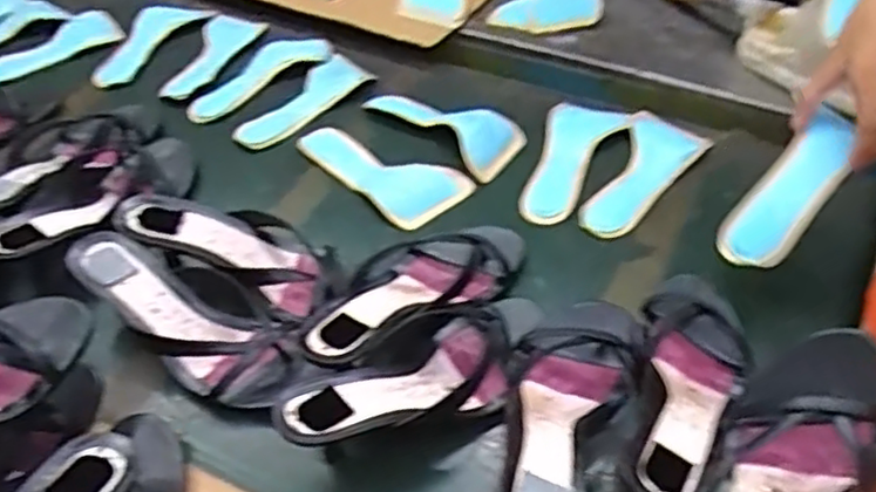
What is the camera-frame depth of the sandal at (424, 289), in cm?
64.3
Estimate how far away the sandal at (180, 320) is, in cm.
63.2
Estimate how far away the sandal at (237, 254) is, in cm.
68.4
